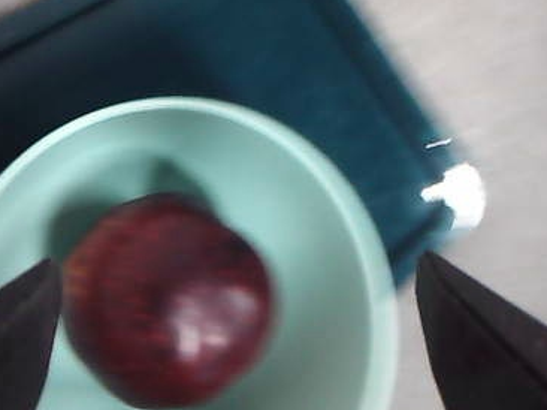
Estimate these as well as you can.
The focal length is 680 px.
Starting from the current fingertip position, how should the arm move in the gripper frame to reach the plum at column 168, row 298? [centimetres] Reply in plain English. The move that takes the tool tip to the plum at column 168, row 298, in its own frame, is 2.0 cm left, 3.7 cm down and 4.4 cm forward.
